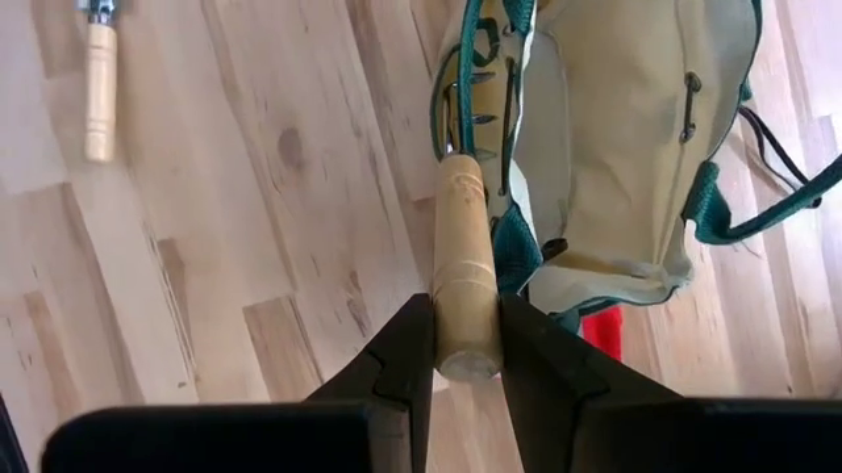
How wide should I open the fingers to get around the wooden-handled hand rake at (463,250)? 15 mm
